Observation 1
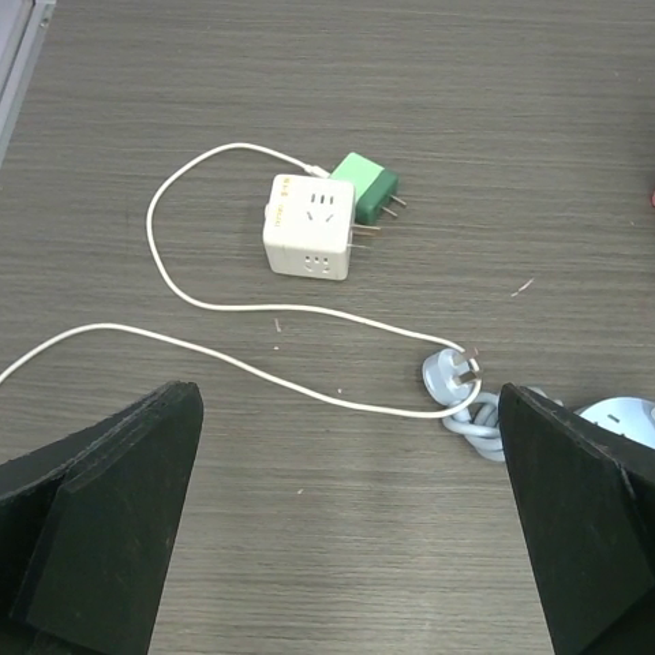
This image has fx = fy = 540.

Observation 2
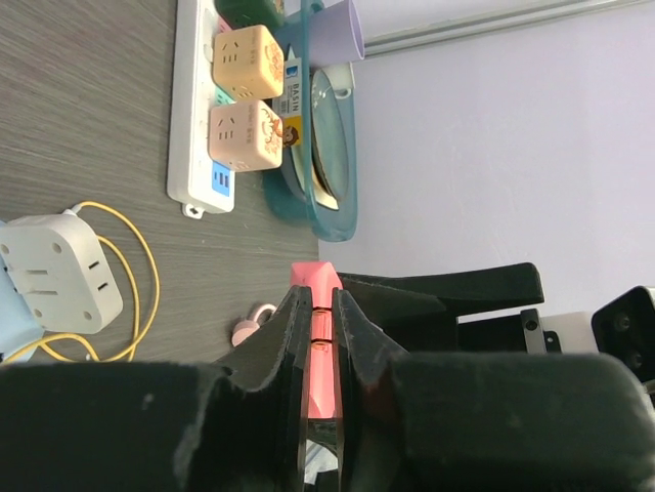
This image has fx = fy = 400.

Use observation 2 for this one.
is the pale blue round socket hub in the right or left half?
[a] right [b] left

[b]

